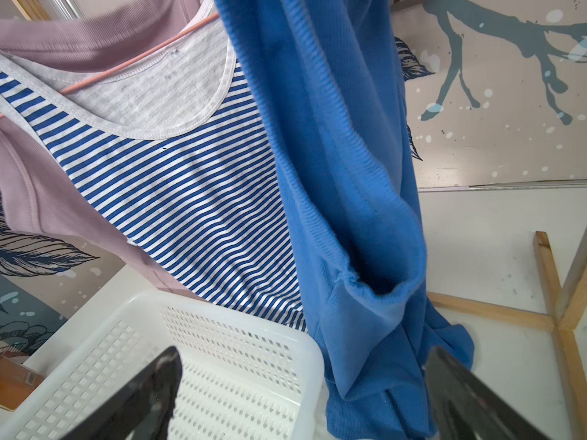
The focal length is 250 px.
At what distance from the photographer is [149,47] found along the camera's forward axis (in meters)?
0.285

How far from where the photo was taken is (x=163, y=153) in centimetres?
29.0

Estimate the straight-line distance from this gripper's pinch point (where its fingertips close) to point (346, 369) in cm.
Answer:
15.0

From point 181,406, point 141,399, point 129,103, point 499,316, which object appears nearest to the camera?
point 141,399

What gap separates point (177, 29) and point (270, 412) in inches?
17.73

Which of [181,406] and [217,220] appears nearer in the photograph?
[217,220]

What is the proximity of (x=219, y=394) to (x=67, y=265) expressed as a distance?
575 millimetres

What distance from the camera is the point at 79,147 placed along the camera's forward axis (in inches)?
9.76

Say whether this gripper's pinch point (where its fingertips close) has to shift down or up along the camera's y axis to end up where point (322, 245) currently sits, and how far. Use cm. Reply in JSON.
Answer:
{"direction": "up", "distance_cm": 3.8}

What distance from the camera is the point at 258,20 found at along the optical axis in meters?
0.087

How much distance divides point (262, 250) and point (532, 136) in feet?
1.737

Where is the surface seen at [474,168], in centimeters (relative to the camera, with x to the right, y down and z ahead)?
(38.1, -10.2, 50.6)

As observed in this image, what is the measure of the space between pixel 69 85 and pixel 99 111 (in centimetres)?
2.8

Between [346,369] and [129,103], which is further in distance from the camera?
[129,103]

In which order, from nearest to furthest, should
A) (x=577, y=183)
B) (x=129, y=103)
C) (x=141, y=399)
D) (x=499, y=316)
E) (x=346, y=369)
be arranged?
(x=141, y=399)
(x=346, y=369)
(x=129, y=103)
(x=499, y=316)
(x=577, y=183)

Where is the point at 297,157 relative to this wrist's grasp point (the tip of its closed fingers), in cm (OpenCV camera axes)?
(-0.2, -7.6, 1.6)

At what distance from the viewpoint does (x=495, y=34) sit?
0.386 metres

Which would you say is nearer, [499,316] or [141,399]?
[141,399]

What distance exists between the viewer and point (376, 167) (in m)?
0.098

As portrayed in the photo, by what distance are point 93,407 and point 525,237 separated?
0.672m

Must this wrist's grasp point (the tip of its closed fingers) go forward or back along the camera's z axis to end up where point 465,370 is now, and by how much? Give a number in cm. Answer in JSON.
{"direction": "back", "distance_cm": 1.9}

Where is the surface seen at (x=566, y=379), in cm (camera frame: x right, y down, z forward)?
(27.0, 14.8, 23.6)

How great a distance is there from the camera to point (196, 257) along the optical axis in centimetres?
32.2

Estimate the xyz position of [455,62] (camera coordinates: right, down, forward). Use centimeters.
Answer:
(29.0, -26.4, 42.9)

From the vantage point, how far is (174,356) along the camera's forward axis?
0.313ft

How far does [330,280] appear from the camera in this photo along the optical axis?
0.156m

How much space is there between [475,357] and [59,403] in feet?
1.702
